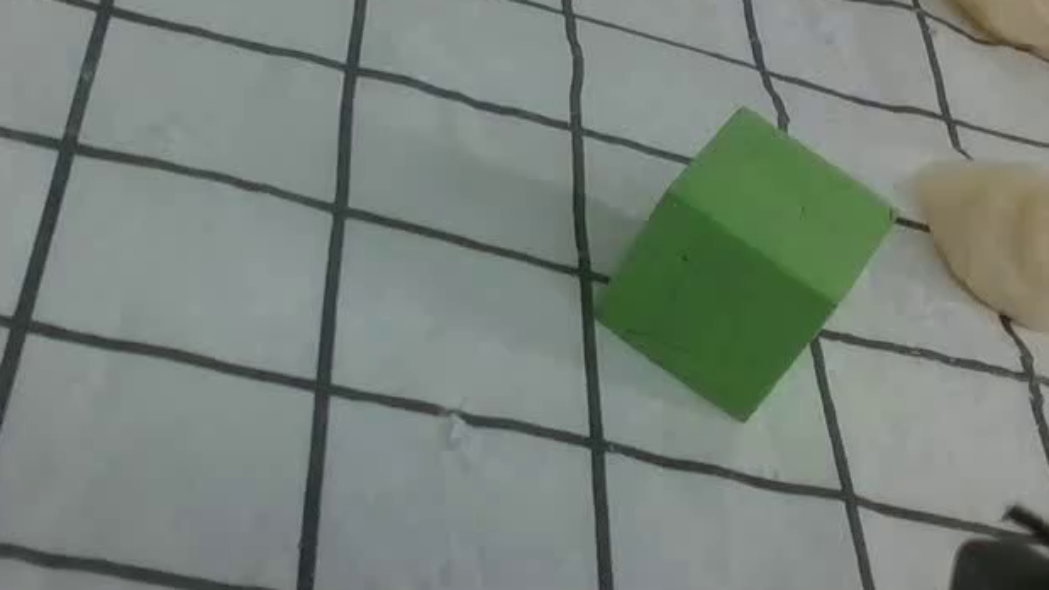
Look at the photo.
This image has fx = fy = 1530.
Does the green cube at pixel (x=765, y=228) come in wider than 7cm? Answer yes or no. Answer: No
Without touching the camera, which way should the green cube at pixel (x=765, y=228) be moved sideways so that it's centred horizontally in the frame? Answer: Left
